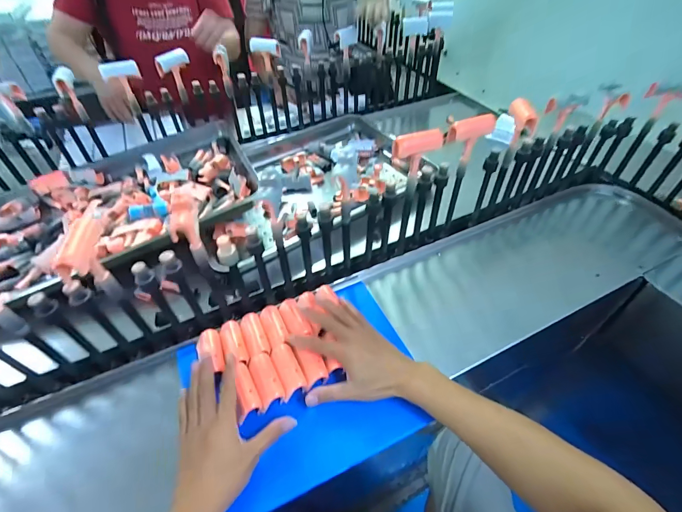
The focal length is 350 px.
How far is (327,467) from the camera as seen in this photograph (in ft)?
1.593

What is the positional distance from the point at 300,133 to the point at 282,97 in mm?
110

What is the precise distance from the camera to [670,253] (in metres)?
0.746

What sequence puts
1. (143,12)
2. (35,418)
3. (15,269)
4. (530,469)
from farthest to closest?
1. (143,12)
2. (15,269)
3. (35,418)
4. (530,469)

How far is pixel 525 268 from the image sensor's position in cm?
72.9

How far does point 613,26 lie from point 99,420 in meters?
1.348

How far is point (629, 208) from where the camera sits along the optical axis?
30.99 inches

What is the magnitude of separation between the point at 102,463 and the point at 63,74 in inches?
30.65

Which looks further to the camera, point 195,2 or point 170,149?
point 195,2

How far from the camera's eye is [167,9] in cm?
106.0

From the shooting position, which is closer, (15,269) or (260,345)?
(260,345)

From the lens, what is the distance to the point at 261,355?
536mm

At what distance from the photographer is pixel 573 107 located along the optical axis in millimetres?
648

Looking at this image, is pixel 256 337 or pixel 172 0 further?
pixel 172 0

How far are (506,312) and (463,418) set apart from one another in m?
0.254

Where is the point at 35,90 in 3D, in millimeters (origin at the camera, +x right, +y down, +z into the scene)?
(-1285, -696, 1468)

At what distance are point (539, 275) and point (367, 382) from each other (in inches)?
17.74

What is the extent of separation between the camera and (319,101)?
1.065 meters

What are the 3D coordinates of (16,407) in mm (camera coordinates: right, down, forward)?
(-475, 222, 511)

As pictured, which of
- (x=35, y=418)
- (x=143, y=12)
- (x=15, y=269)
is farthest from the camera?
(x=143, y=12)

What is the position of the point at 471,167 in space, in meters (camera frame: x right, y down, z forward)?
(0.252, -0.170, 0.671)

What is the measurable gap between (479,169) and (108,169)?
0.875 m

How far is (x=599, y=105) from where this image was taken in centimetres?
71.2
